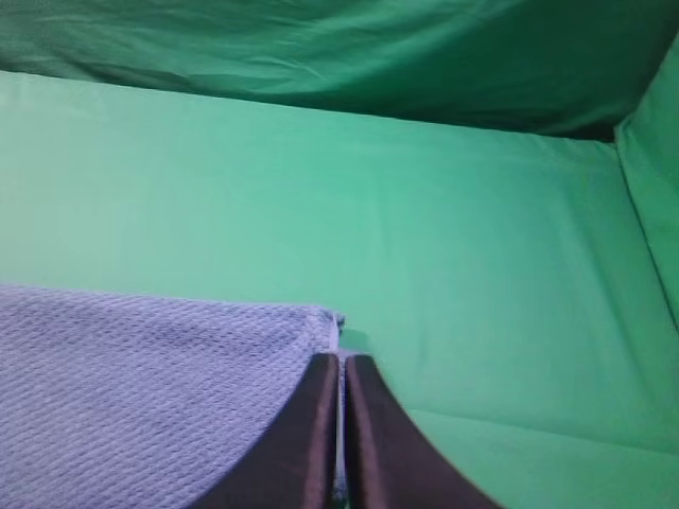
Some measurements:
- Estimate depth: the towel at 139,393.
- 45.0 cm.
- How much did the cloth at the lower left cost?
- The photo doesn't show what the cloth cost, so I can't tell.
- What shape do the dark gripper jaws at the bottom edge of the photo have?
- They are tapered, narrowing toward their upper tips.
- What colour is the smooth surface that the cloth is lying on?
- Green
